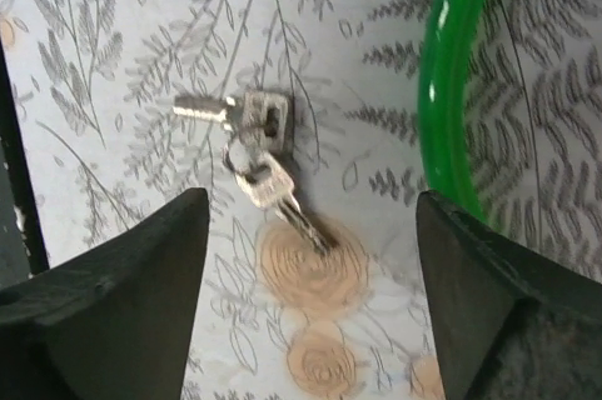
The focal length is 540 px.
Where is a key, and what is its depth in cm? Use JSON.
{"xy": [268, 184], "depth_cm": 17.9}
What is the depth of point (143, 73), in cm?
18.2
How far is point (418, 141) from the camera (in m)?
0.161
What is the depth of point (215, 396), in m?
0.214
